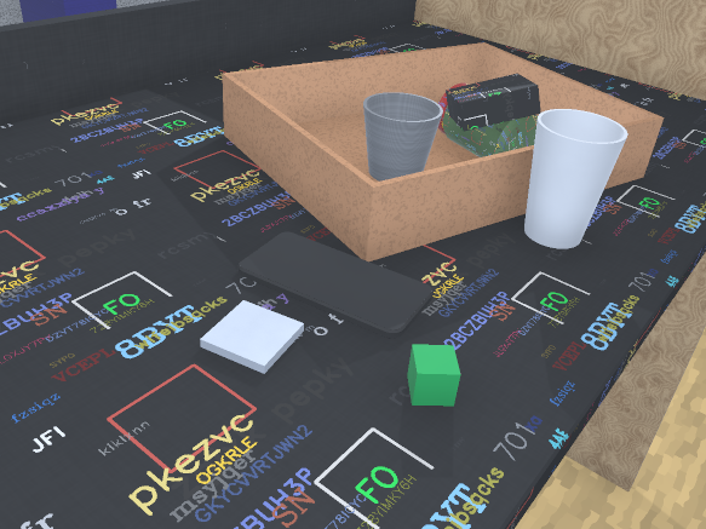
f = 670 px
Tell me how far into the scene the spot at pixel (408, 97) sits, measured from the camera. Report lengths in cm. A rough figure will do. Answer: roughly 73 centimetres
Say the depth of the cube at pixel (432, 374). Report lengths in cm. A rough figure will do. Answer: roughly 44 centimetres
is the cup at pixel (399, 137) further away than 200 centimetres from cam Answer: no
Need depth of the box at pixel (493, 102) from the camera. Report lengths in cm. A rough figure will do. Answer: roughly 70 centimetres
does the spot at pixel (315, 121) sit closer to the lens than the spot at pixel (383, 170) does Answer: no
